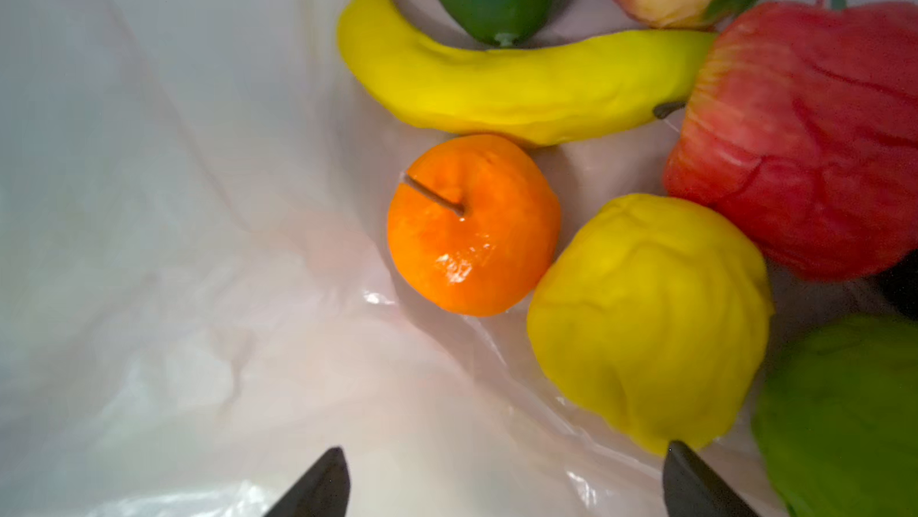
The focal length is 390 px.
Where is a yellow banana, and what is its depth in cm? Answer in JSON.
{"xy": [585, 89], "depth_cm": 13.4}
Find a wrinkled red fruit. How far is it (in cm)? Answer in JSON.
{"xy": [839, 145], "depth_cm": 9.6}
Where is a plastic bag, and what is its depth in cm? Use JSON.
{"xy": [185, 330], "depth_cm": 19.9}
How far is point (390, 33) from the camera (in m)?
0.156
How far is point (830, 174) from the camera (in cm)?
9.8
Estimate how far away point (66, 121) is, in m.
0.222
